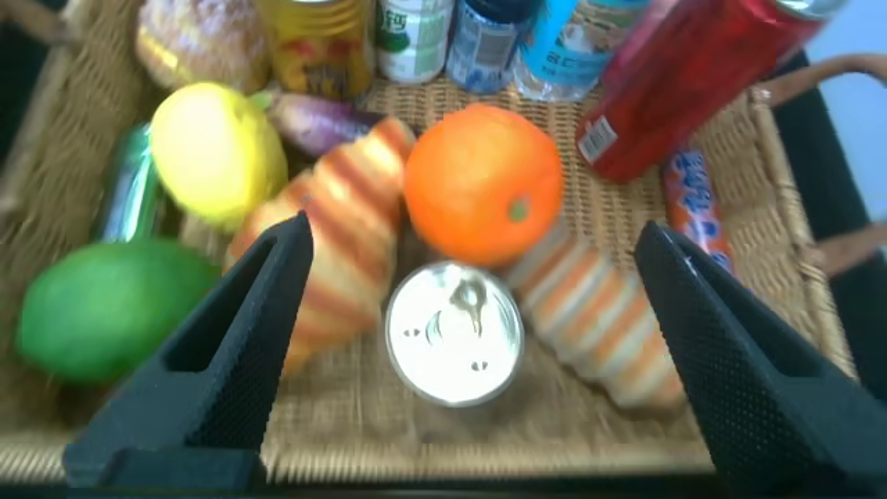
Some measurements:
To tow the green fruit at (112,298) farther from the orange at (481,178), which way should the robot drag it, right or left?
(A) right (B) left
B

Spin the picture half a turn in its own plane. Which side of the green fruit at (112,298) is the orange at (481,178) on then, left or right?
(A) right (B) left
B

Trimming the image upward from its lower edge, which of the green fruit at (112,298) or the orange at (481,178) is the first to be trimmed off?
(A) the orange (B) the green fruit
B

